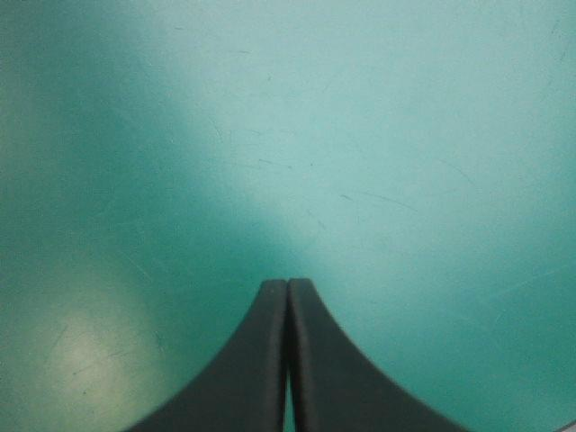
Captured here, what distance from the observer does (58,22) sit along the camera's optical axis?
0.294 metres

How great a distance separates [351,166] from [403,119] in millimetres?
48

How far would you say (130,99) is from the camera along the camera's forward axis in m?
0.292

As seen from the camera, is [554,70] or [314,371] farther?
[554,70]

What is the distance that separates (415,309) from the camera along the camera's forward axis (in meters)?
0.291

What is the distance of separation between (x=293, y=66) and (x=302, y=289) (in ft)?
0.722

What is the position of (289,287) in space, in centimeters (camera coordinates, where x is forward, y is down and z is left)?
(11.0, 2.3, -0.1)

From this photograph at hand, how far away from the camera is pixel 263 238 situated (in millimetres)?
290

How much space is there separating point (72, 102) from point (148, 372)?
17.9 cm

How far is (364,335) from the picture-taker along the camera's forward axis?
28.8 cm

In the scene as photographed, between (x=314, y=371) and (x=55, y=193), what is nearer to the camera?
(x=314, y=371)

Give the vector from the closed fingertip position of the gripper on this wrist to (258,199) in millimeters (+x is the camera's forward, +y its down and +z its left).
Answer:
(172, -28, 18)

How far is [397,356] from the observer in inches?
11.33

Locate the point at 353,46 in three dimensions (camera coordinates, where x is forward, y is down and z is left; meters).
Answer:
(0.302, -0.100, -0.047)

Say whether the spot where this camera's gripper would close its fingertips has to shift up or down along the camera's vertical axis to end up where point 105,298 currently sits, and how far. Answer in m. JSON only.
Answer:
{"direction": "down", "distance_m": 0.034}

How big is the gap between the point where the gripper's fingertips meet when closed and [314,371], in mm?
45

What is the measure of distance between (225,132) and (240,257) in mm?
83

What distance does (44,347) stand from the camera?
0.914 ft

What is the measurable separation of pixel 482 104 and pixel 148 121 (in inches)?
8.79

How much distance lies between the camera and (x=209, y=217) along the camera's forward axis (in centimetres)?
28.9

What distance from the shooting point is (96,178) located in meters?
0.288

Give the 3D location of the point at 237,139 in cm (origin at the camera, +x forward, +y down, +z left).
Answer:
(29.4, -3.6, 3.1)

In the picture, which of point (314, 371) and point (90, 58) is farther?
point (90, 58)

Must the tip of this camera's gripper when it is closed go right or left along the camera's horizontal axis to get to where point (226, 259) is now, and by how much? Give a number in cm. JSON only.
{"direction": "left", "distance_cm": 3.9}

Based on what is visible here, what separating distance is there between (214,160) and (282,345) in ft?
0.700
